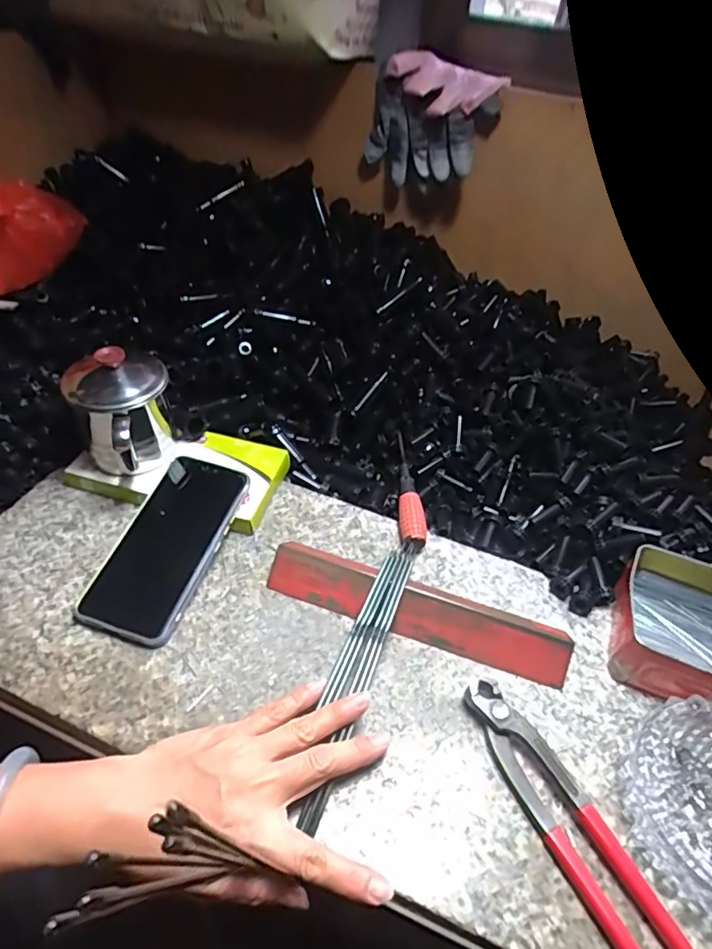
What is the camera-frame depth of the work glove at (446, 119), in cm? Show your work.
Edges: (439, 58), (396, 188)
Physical size across the line of sight ≈ 13.8 cm
Size in the image = √((439 − 396)² + (188 − 58)²) = 137 px
Focal length ≈ 570 px
Depth = focal length × physical size / size in the image = 570 × 13.8 / 137 = 57.4 cm
